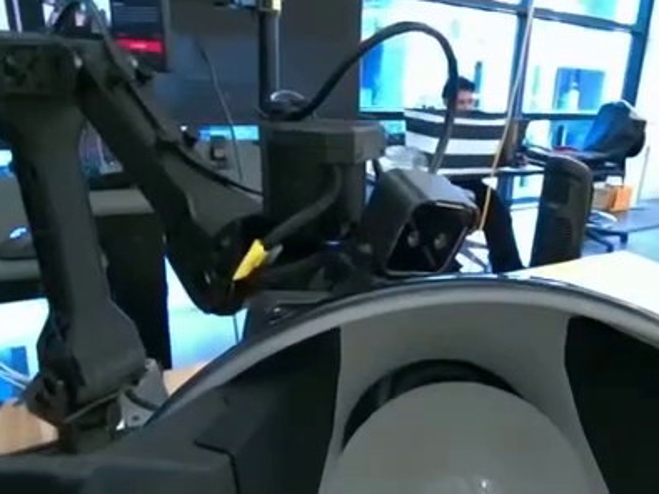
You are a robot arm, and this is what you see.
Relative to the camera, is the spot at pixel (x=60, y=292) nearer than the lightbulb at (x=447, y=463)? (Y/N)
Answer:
N
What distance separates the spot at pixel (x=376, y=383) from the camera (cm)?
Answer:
10.6 cm
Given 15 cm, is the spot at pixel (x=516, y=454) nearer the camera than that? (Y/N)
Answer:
Y
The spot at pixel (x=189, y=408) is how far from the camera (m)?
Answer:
0.071 m
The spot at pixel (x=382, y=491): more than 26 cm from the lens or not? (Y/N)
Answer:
N
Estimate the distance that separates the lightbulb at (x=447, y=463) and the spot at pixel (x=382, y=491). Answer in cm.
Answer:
1.4 cm
